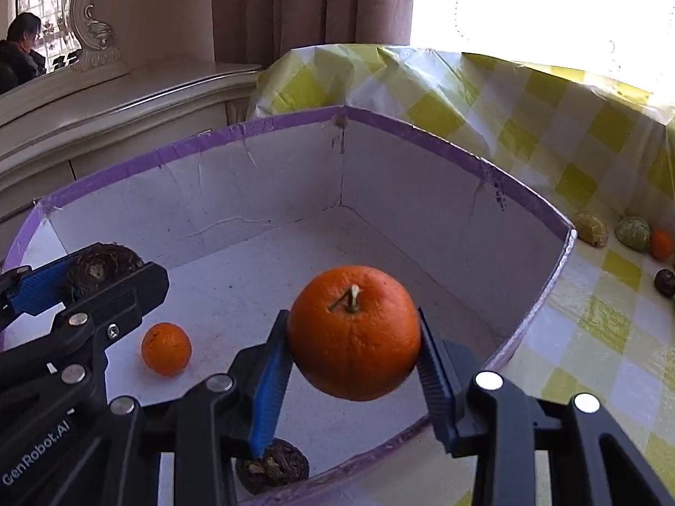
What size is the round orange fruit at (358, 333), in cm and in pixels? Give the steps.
Physical span ≈ 4.0 cm
Opposite edges: (287, 333), (420, 333)
Span in pixels = 420 - 287 = 133 px
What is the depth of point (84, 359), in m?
0.070
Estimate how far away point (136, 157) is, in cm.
22.9
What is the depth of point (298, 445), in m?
0.181
